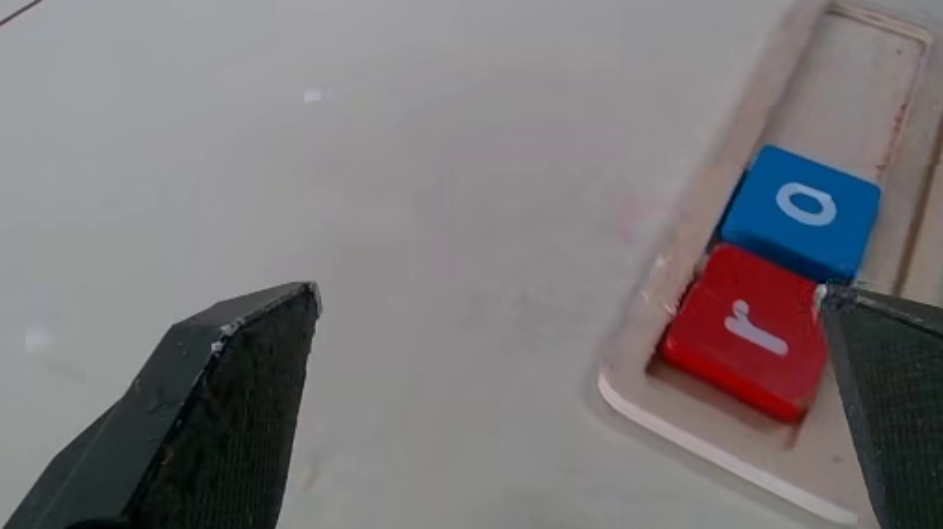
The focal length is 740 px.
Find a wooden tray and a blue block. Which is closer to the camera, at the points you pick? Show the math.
Wooden tray: at (875, 91), depth ≈ 21.8 cm
Blue block: at (804, 216), depth ≈ 17.5 cm
Compare the depths: 17.5 < 21.8
Answer: blue block
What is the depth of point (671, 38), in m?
0.23
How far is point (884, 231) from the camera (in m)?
0.18
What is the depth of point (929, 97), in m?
0.22
